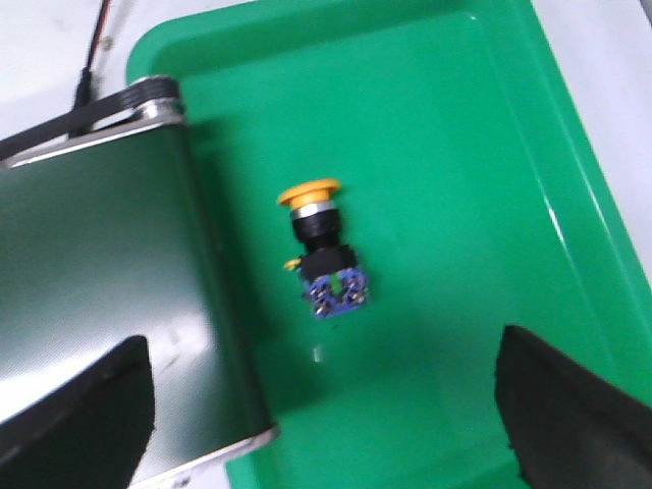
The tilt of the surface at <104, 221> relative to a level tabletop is 2°.
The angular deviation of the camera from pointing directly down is 15°.
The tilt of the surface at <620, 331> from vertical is 20°.
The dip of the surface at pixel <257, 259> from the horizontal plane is 2°.
